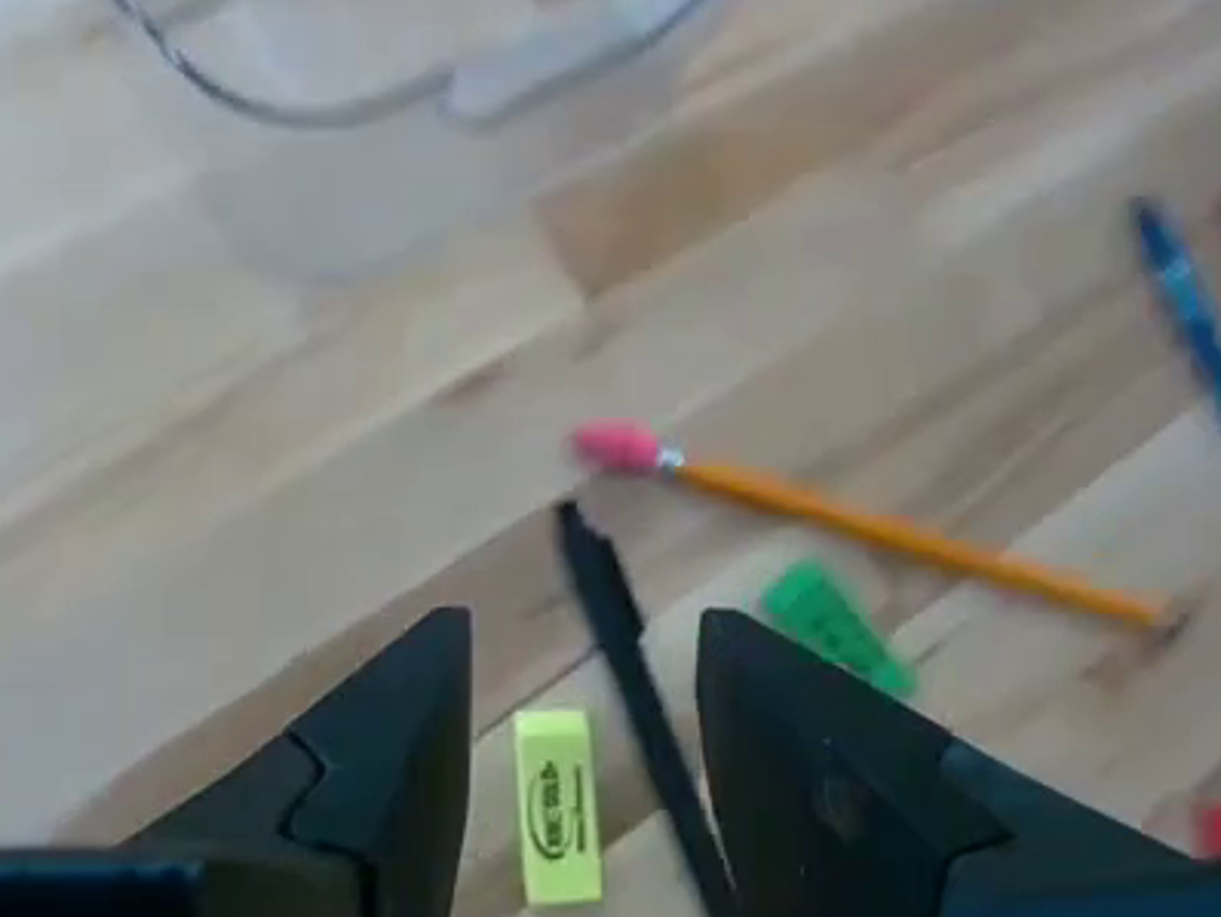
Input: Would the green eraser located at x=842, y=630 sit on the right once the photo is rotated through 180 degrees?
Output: No
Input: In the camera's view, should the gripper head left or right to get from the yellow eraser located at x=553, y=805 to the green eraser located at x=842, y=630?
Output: Right
